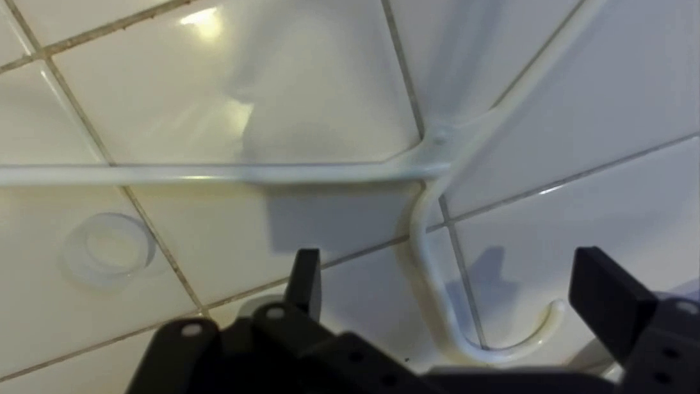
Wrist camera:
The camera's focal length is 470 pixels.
* **the hook @ 444,310 distance to camera:** 20.6 cm
* **the spot at 446,194 camera distance:** 18.8 cm
* **Distance (the hook @ 444,310, the spot at 446,194):** 5.5 cm
* **sensor-to-spot at 66,80 distance:** 15.9 cm
* **farther-by the spot at 145,341 vs the spot at 159,387:** 11.5 cm
* **the spot at 101,164 depth (from camera):** 17.1 cm
